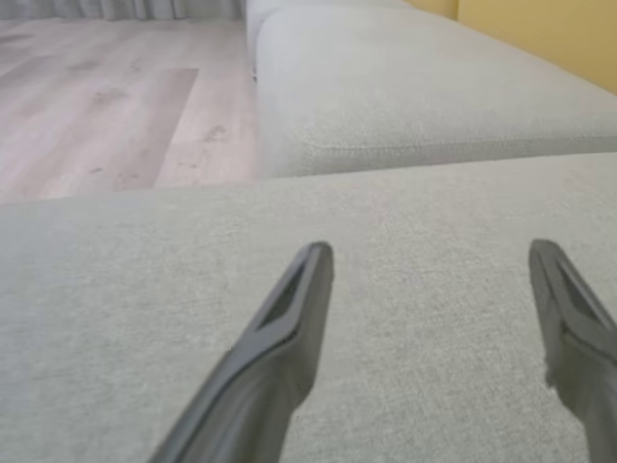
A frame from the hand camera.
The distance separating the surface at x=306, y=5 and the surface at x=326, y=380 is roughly 54 inches.
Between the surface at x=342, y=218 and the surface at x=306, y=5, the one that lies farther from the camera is the surface at x=306, y=5.
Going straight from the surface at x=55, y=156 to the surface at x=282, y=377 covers 60 inches.
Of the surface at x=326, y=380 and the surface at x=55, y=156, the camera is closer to the surface at x=326, y=380.
